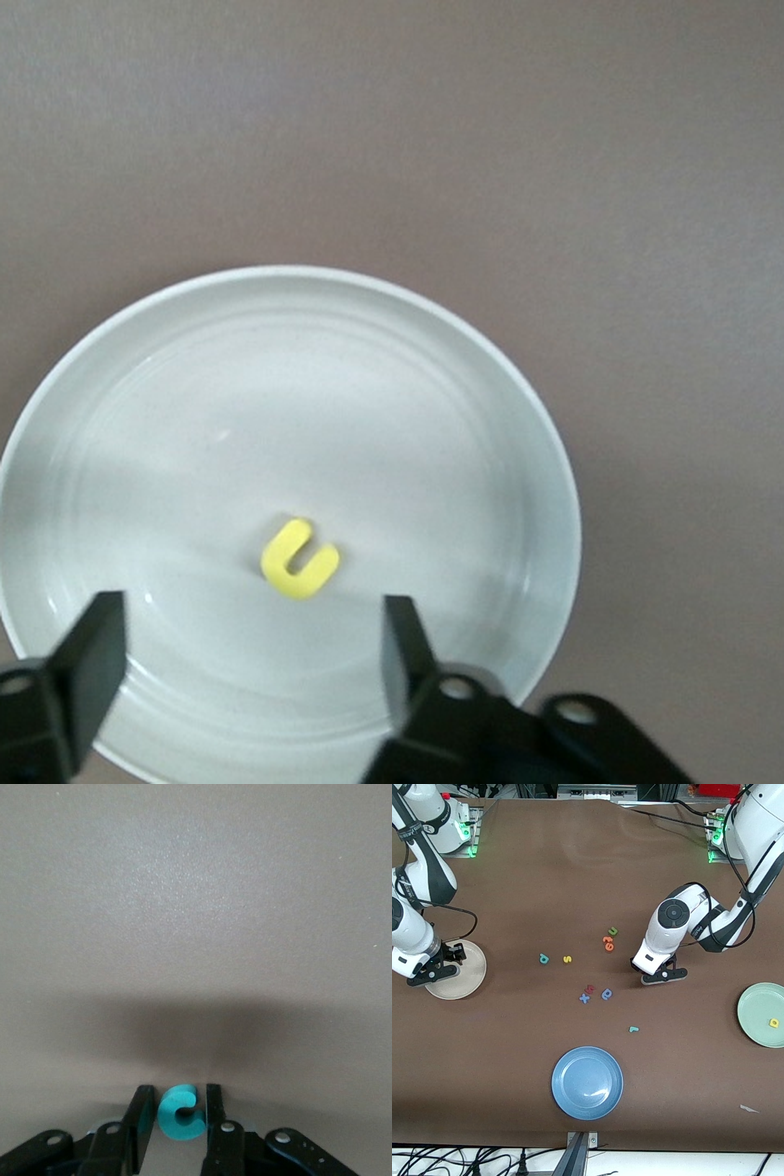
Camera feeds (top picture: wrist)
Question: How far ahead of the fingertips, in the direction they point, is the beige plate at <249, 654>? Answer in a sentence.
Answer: The beige plate at <249, 654> lies ahead of the gripper tips, along the gripper axis, by 2.9 inches.

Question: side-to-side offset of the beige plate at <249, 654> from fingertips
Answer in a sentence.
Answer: For the fingers to line up with the beige plate at <249, 654>, the hand should shift 0.3 inches left.

